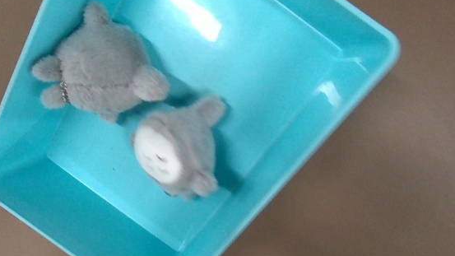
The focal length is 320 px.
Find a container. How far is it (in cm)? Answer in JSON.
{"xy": [257, 70], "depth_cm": 33.0}
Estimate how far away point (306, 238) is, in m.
0.380
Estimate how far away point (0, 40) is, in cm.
37.6
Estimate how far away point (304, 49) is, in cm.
31.6
